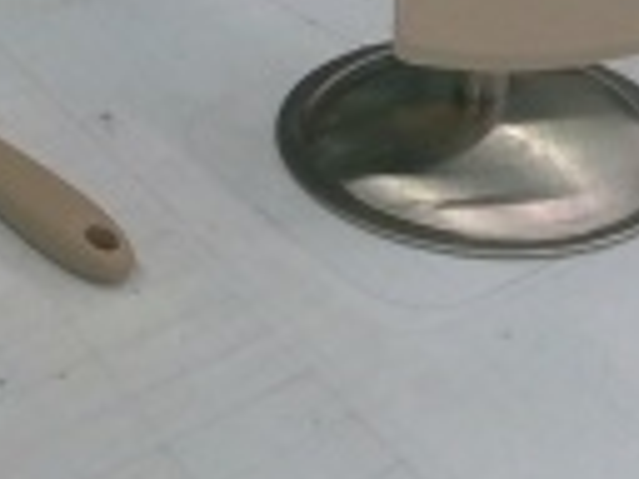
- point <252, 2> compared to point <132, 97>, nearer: Point <132, 97>
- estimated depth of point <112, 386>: 31.0 cm
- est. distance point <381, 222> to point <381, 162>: 3.2 cm
